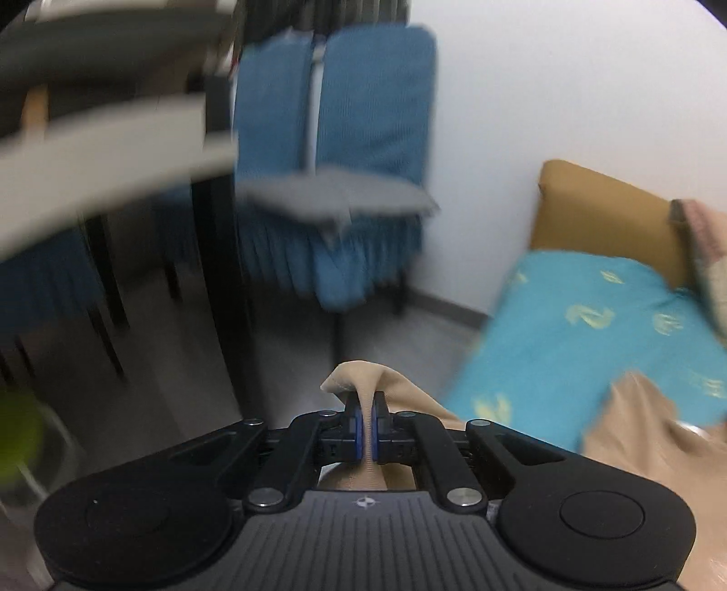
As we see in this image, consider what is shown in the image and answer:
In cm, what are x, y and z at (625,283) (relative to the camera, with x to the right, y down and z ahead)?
(37.7, -4.6, 38.9)

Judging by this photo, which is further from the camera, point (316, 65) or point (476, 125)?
point (316, 65)

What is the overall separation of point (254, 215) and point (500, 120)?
63.5cm

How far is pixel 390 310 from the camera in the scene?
1.05 m

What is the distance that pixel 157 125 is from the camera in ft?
0.85

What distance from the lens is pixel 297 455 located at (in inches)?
2.96

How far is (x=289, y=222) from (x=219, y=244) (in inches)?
8.34

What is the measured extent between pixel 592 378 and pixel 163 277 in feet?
4.76

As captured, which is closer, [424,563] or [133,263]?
[424,563]

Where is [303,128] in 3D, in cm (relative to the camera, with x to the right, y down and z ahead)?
(-20.5, -58.9, 94.1)

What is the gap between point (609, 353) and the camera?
10.12 inches

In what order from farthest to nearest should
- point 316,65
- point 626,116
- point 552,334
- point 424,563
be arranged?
point 316,65 > point 626,116 > point 552,334 > point 424,563

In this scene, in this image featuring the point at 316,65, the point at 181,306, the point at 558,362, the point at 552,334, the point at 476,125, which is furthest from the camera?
the point at 181,306

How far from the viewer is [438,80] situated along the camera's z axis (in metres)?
0.74

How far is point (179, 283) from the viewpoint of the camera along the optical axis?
117.9cm

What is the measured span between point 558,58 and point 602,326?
0.71 metres

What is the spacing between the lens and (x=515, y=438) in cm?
8.3

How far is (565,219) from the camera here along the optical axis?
60.4 centimetres

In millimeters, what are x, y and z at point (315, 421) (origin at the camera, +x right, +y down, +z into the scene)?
(-16, 32, 97)

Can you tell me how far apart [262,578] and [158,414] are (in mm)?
804

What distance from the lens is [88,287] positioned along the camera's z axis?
649mm

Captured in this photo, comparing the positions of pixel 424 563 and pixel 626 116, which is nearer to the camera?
pixel 424 563

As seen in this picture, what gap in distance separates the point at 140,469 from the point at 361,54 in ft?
3.36
